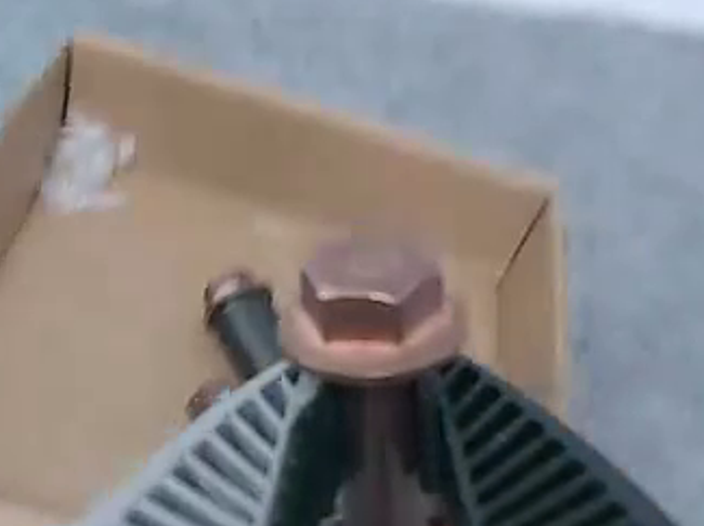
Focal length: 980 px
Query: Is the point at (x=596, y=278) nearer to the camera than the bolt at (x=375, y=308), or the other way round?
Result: the bolt at (x=375, y=308)
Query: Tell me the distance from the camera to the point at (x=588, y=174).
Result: approximately 0.406 metres
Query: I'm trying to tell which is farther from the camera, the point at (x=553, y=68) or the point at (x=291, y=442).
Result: the point at (x=553, y=68)
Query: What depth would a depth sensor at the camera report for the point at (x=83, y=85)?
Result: approximately 0.296 metres
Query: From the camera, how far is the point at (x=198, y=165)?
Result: approximately 0.309 metres
